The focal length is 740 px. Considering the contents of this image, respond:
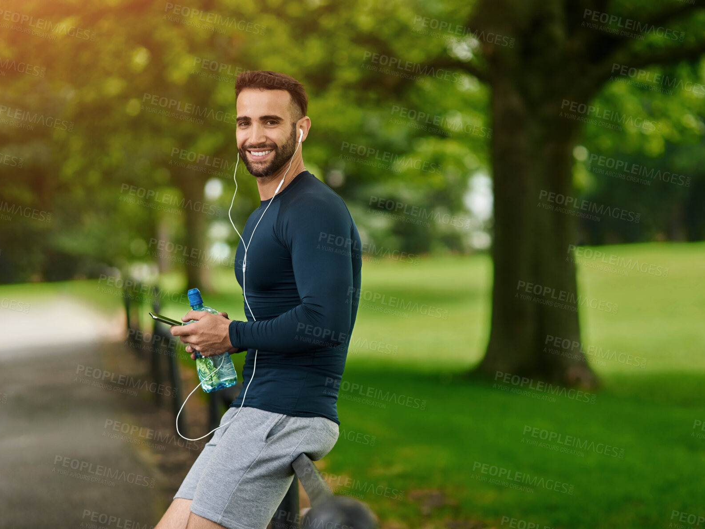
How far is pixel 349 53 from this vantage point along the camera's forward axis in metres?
13.3

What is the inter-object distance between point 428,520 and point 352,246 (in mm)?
3906

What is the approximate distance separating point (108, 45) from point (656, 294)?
25.7m

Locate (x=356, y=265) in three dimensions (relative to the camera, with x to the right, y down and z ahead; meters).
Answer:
(0.01, 0.00, 2.52)

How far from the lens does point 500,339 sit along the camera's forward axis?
12.0m

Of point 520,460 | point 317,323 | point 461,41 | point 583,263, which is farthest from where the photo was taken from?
point 583,263

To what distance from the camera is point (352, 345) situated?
20.7m

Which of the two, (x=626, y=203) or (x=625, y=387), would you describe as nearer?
(x=625, y=387)

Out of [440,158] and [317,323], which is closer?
[317,323]

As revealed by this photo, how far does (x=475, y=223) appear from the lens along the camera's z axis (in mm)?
58146

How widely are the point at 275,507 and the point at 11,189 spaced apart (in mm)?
37414

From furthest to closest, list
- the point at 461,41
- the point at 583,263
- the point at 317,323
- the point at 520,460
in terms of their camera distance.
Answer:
the point at 583,263
the point at 461,41
the point at 520,460
the point at 317,323

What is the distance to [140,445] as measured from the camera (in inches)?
288

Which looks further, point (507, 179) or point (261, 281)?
point (507, 179)

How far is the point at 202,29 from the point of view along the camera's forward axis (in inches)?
528

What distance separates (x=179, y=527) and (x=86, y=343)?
13.8m

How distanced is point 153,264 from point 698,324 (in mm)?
21801

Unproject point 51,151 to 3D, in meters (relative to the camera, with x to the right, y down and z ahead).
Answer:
(-11.23, -4.23, 27.87)

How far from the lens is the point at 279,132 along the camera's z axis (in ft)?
8.14

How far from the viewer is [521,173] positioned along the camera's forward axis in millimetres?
11932

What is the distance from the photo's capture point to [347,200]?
48.4 m

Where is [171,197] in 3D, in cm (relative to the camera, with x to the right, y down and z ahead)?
(-821, -304, 3391)

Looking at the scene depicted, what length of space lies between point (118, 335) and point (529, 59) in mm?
10386
